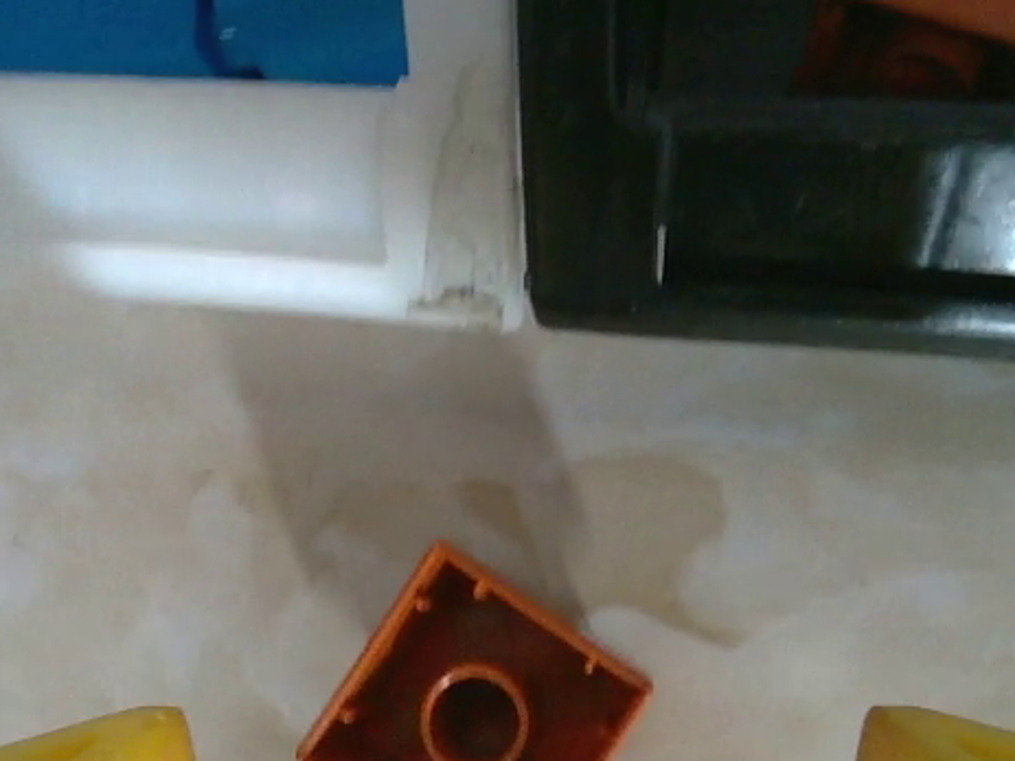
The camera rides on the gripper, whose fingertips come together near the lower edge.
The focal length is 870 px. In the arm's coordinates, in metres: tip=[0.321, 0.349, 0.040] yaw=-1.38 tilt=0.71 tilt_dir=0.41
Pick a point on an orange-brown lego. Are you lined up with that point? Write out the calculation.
Orange-brown lego: at (470, 729)
Going straight down, the gripper lands at: (540, 742)
Error right in the image ~ -0.009 m
Error up in the image ~ 0.001 m
Image right, in the arm's axes = (cos(yaw), sin(yaw)) = (cos(-1.38), sin(-1.38)) = (0.190, -0.982)
Image up, in the arm's axes = (-sin(yaw), cos(yaw)) = (0.982, 0.190)
Move = error right * image right + error up * image up = -0.009 * (0.190, -0.982) + 0.001 * (0.982, 0.190) = (-0.001, 0.009) m
New position = tip + move = (0.321, 0.349) + (-0.001, 0.009) = (0.320, 0.358) m
Length of the move = sqrt((-0.001)**2 + 0.009**2) = 0.009 m
Lined up (within 0.02 m)? 0.009 < 0.02, so yes
